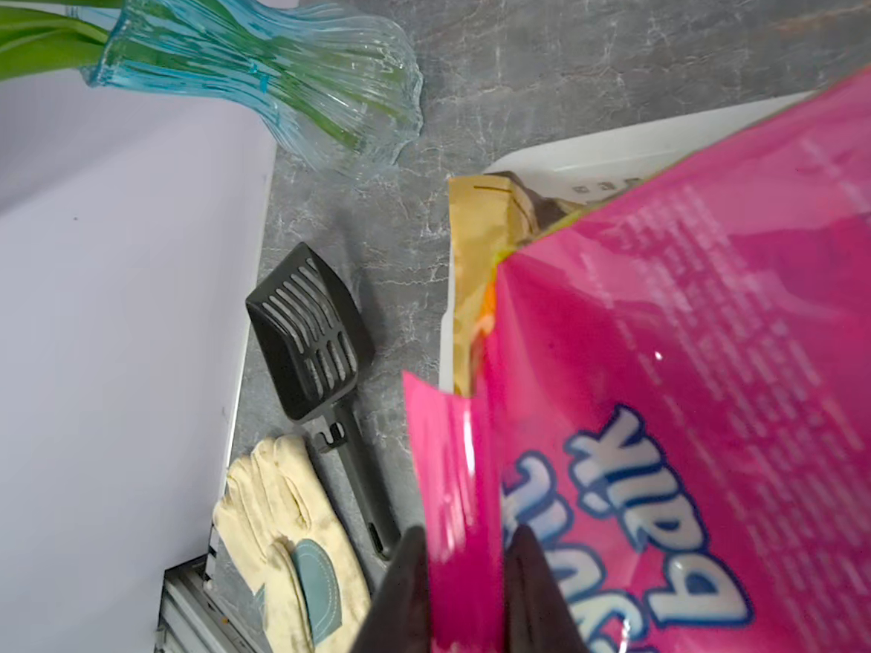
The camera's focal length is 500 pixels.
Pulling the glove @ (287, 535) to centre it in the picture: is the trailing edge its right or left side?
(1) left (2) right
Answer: (1)
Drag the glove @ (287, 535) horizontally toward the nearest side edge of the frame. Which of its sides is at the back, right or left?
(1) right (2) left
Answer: (1)
